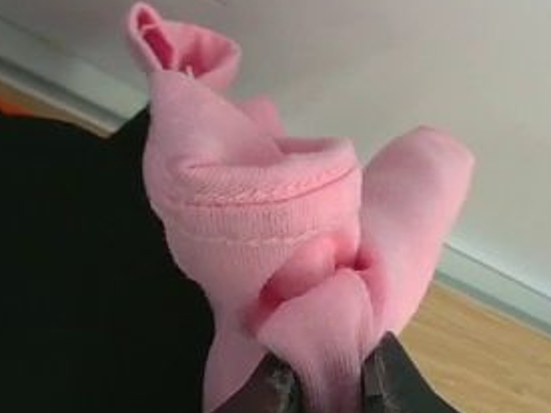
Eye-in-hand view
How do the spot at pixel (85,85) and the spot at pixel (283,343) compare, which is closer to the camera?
the spot at pixel (283,343)
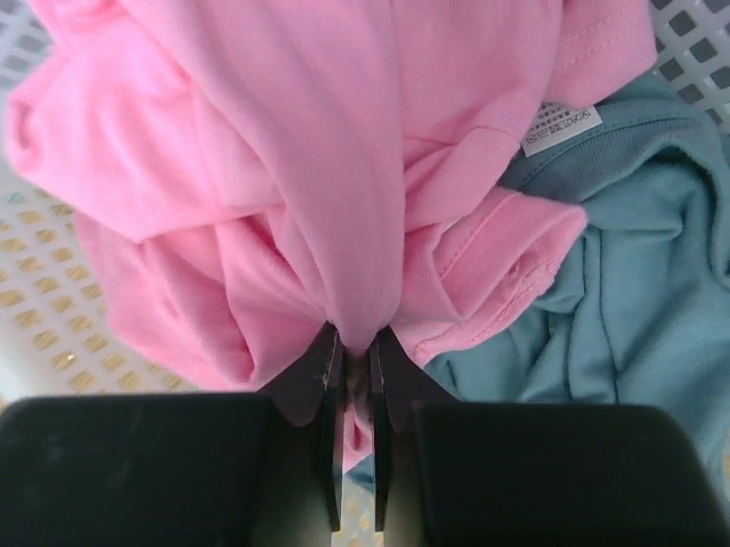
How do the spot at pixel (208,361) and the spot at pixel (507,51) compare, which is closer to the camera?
the spot at pixel (507,51)
